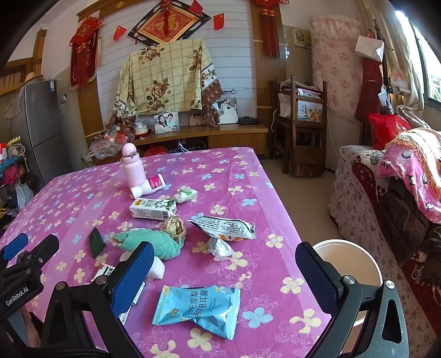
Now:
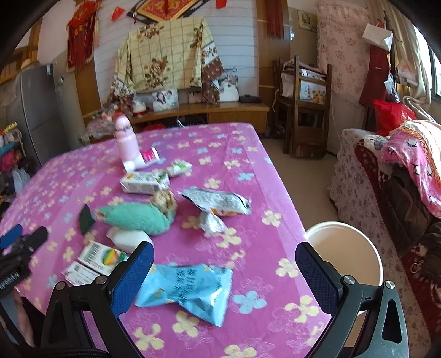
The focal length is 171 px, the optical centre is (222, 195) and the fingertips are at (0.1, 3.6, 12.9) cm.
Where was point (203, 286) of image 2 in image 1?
[215, 305]
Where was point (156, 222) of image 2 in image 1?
[168, 248]
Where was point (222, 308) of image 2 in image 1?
[233, 324]
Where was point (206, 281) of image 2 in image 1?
[218, 301]
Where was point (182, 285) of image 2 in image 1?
[196, 305]
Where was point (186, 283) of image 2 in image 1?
[199, 303]
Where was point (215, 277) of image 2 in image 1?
[225, 297]
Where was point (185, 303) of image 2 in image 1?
[199, 320]
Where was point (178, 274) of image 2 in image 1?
[191, 295]
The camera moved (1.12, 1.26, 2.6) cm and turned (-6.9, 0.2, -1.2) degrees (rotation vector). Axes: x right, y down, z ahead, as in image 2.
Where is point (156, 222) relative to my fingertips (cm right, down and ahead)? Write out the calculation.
Same point in image 1: (168, 248)
Lens distortion: small
Corrected for the turn = (168, 248) rotated by (6.9, -0.2, 1.2) degrees = (168, 225)
Shift in x = 168 - 156 = 12 px
Pixels from centre = 168 - 222 = -54 px
Depth = (focal length * move right - pixels from centre * move ahead) / shift = (171 * 1.12 - (-54) * 2.6) / 12 = (191.52 - (-140.4)) / 12 = 331.92 / 12 = 27.7 cm
Right of the camera ≈ -11.3 cm
Down from the camera ≈ 4.6 cm
Offset = (right, down, depth) - fingertips = (-11.3, 4.6, 27.7) - (0.1, 3.6, 12.9) = (-11.4, 1.0, 14.8) cm
Between the fingers? no
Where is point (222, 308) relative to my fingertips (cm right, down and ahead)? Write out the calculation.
Same point in image 1: (233, 324)
Lens distortion: too large to triangulate
Estimated depth ≈ 18.2 cm
Right of the camera ≈ 0.1 cm
Down from the camera ≈ 14.3 cm
Offset = (right, down, depth) - fingertips = (0.1, 14.3, 18.2) - (0.1, 3.6, 12.9) = (0.0, 10.7, 5.3) cm
Between the fingers? no
